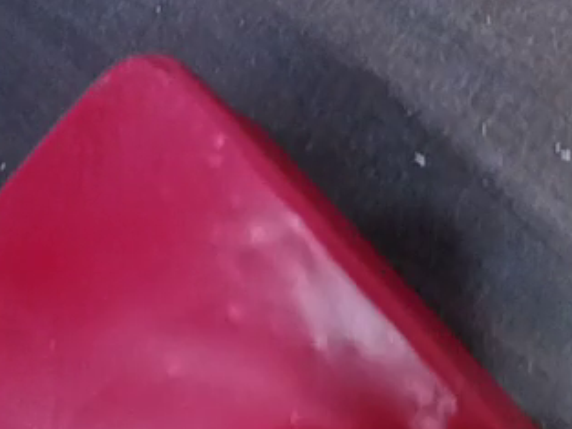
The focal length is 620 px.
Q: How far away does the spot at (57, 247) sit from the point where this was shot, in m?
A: 0.172
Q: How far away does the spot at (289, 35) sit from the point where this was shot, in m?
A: 0.231
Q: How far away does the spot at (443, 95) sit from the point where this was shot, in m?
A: 0.205
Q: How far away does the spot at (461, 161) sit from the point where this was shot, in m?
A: 0.200
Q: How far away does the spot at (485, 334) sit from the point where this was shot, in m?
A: 0.188
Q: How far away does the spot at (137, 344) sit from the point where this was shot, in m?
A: 0.156
